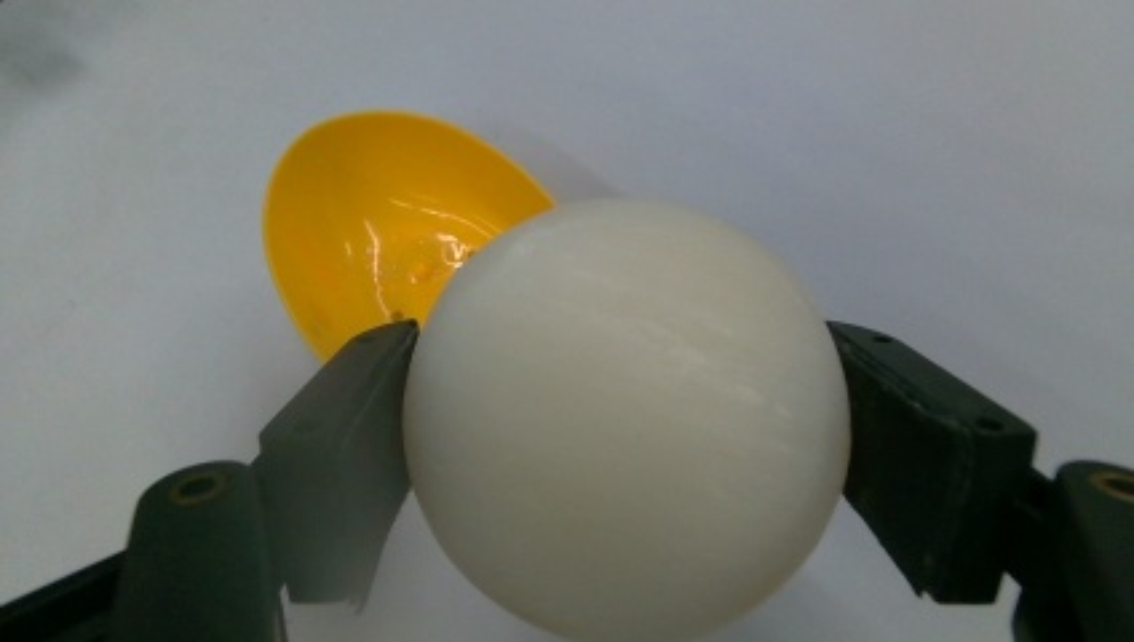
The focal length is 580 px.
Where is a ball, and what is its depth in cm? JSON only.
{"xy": [627, 418], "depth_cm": 6.9}
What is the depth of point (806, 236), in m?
0.210
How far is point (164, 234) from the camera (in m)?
0.247
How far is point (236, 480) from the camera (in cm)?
6.4
